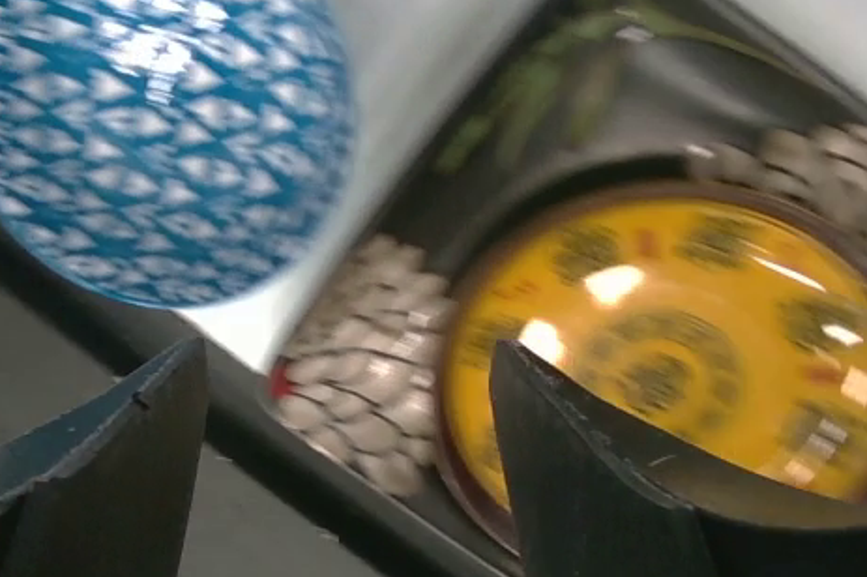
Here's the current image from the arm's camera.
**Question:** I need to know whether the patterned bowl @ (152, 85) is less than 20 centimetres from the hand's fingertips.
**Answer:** yes

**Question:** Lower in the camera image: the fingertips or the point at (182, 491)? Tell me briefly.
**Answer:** The point at (182, 491) is lower in the camera image.

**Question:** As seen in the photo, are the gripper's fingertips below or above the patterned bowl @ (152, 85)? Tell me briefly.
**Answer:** The gripper's fingertips appear below the patterned bowl @ (152, 85) in the photo.

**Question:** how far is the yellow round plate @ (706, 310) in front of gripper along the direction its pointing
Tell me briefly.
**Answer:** About 5.7 centimetres, forward only.

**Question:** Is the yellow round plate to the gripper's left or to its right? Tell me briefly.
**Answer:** The yellow round plate? right.

